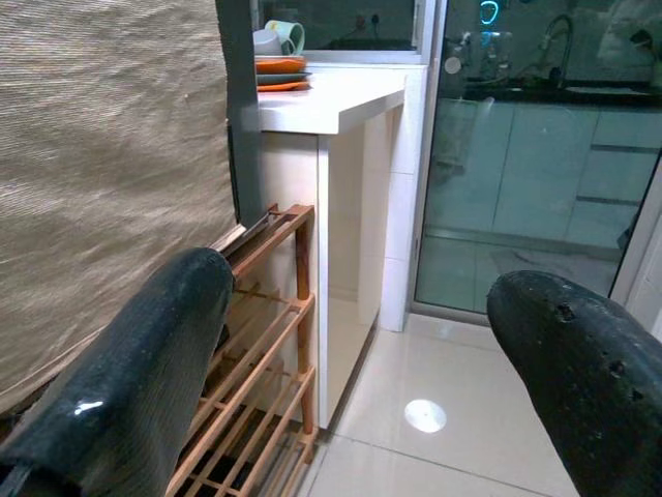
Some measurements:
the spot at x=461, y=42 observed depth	105.4 centimeters
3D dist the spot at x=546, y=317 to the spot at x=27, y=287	31.6 centimeters
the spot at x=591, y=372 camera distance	6.7 centimeters
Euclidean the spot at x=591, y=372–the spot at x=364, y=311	101.6 centimeters
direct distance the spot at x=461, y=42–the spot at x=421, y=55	17.7 centimeters
